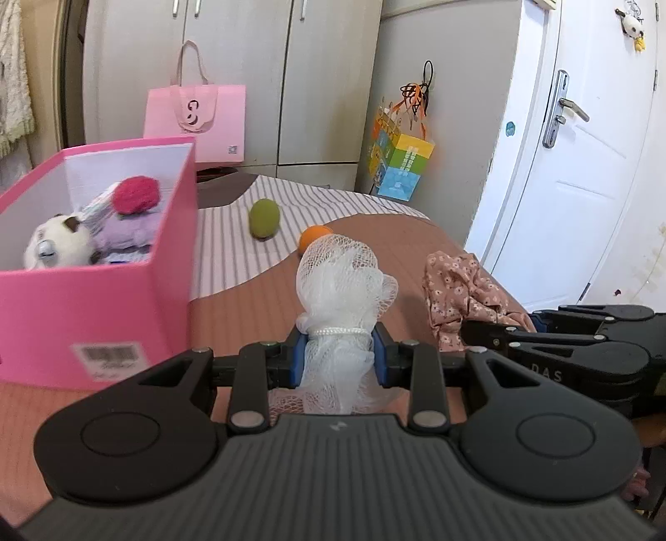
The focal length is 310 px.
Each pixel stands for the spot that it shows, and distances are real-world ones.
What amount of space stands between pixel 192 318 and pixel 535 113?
2.616ft

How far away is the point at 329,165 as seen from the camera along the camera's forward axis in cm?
119.5

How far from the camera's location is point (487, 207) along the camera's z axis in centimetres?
69.8

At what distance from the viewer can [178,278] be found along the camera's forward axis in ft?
0.67

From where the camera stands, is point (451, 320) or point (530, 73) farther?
point (530, 73)

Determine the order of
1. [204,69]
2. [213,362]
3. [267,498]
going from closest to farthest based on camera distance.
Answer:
[267,498] < [213,362] < [204,69]

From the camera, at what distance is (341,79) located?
3.311 ft

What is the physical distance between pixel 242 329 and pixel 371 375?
0.504 feet

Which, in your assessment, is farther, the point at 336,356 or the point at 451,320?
the point at 451,320

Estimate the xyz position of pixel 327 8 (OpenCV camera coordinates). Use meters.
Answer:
(-0.028, -0.861, 0.825)

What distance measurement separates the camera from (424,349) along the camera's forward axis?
0.10 metres

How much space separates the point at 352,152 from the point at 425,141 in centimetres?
44.4

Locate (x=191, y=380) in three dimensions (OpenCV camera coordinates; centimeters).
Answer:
(-4.0, 3.4, 7.5)

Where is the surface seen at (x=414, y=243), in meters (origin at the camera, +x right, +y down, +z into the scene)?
(0.108, -0.017, 0.413)

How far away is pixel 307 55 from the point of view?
90.9 centimetres

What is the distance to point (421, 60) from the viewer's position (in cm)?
81.6

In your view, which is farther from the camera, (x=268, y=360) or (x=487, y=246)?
(x=487, y=246)

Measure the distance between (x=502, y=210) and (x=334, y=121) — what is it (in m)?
0.69

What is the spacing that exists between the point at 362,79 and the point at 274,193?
79.5 cm

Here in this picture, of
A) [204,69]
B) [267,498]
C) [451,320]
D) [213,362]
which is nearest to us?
[267,498]

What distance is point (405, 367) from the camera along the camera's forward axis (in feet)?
0.33

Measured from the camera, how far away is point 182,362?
3.35 inches

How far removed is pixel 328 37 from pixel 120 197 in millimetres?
964
